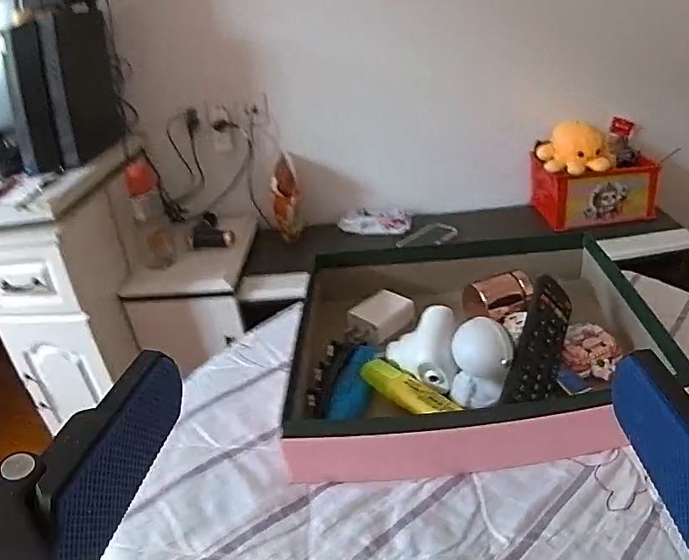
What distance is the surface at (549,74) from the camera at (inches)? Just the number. 50.6
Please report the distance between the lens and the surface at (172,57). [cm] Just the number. 126.8
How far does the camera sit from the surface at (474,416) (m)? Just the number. 0.309
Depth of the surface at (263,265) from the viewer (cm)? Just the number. 130.5
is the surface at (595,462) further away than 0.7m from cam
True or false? false
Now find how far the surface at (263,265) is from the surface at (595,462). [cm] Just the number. 107.2
